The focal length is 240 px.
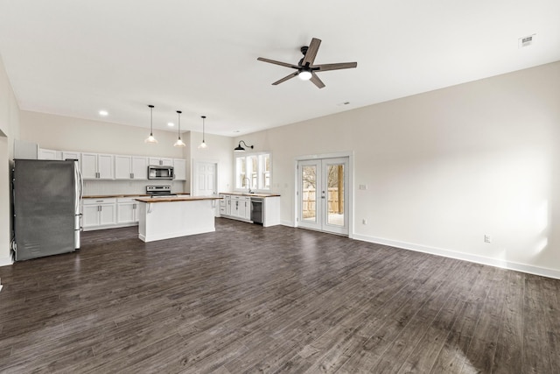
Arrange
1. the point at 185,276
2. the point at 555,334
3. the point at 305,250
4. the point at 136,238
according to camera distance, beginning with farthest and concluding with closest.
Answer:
the point at 136,238 > the point at 305,250 > the point at 185,276 > the point at 555,334

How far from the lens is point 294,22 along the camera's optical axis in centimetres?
262

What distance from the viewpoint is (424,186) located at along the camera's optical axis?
4.66 metres

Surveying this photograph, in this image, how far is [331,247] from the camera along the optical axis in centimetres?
499

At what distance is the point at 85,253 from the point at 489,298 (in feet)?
20.8

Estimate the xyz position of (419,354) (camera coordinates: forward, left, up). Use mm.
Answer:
(1937, -1118, -1339)

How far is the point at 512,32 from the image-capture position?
2.80 meters

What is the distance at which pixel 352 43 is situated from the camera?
3.02 meters

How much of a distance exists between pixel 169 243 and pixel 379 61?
512 centimetres

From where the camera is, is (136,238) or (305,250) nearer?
(305,250)

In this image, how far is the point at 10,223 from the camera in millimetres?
4051

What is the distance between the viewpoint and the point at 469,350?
198 cm

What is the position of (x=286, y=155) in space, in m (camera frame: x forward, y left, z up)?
(7.36, -0.20, 0.96)

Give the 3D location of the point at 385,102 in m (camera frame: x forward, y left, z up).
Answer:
(5.18, -2.26, 1.80)

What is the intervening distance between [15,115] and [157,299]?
5335 mm

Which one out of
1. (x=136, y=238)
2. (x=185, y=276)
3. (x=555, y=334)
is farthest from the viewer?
(x=136, y=238)

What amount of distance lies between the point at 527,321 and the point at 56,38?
6.07 metres

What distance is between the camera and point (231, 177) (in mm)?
9367

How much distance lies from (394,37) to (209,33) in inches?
86.0

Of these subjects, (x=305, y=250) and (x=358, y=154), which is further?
(x=358, y=154)

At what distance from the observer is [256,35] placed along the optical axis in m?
2.85

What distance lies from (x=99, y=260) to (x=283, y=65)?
169 inches
